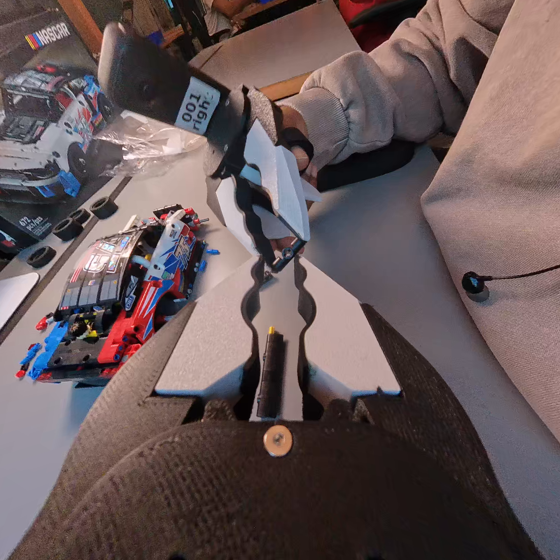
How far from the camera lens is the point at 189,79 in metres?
0.178

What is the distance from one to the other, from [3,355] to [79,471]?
406mm

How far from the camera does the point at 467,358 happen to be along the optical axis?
16.2cm

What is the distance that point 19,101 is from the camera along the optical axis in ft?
1.418

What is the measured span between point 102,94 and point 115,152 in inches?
4.71

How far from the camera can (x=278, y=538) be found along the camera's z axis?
3.8 centimetres

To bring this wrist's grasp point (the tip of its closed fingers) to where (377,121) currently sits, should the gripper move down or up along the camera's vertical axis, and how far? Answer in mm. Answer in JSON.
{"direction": "up", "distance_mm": 167}

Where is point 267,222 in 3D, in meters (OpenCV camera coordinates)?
(-0.011, -0.050, 0.202)

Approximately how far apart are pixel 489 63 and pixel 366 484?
0.895ft

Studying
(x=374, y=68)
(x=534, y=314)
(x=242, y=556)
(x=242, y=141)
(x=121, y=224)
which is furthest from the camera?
(x=121, y=224)

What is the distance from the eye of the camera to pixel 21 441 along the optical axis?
221 mm

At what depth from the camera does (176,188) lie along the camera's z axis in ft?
1.482

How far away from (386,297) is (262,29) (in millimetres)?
1623

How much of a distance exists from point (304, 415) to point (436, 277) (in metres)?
0.157

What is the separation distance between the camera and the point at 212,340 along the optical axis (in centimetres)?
7.8

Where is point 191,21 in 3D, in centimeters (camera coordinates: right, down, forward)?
(-81.8, -238.1, 216.4)

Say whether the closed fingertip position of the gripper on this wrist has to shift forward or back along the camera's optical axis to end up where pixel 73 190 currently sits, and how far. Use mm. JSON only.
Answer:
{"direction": "forward", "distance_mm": 367}

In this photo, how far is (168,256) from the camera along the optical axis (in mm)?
264

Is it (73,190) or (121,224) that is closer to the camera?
(121,224)

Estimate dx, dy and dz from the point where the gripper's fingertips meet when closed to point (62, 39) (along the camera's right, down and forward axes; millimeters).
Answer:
(-439, -472, 322)

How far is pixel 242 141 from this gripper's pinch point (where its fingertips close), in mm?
107

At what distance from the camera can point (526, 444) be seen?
13.1cm

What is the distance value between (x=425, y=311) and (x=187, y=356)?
18.6 centimetres

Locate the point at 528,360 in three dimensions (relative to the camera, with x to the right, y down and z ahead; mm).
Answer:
(138, 45, 131)

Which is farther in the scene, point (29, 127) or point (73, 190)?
point (73, 190)

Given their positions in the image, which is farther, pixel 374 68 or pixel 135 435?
pixel 374 68

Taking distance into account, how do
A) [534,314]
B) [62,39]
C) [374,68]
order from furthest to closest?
[62,39] → [374,68] → [534,314]
